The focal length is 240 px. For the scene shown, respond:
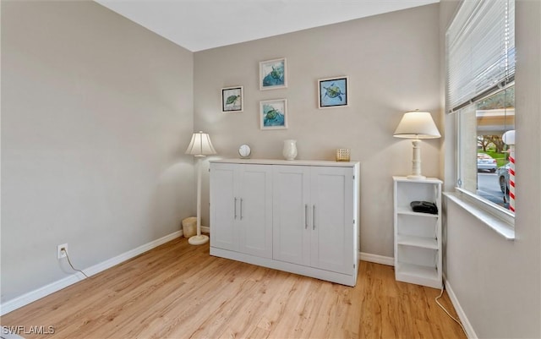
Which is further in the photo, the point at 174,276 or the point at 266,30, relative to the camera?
the point at 266,30

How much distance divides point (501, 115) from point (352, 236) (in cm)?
132

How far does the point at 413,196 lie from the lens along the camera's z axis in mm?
2408

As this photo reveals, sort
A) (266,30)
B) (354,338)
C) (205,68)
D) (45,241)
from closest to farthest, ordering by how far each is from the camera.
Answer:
(354,338) < (45,241) < (266,30) < (205,68)

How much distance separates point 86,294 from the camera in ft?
6.66

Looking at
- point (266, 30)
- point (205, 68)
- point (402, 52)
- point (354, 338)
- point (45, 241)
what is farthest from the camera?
point (205, 68)

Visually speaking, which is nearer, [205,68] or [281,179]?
[281,179]

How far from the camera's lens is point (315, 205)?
2.28m

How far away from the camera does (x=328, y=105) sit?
2707 millimetres

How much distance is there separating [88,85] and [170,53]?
1.21 meters

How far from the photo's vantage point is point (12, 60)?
179 cm

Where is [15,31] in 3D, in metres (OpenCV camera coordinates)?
(-1.89, -1.02, 1.81)

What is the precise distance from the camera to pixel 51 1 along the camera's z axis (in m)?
2.00

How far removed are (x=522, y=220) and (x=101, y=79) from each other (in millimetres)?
3212

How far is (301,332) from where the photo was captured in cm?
161

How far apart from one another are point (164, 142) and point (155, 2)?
1.49 metres

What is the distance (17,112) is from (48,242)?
106 centimetres

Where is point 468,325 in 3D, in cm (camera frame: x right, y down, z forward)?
(126, 99, 155)

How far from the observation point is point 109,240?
250cm

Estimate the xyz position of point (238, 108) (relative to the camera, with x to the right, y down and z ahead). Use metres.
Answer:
(-0.42, -0.80, 3.21)

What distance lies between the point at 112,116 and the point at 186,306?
1969 mm

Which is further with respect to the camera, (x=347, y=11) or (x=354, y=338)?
(x=347, y=11)

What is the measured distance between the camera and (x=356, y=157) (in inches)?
103
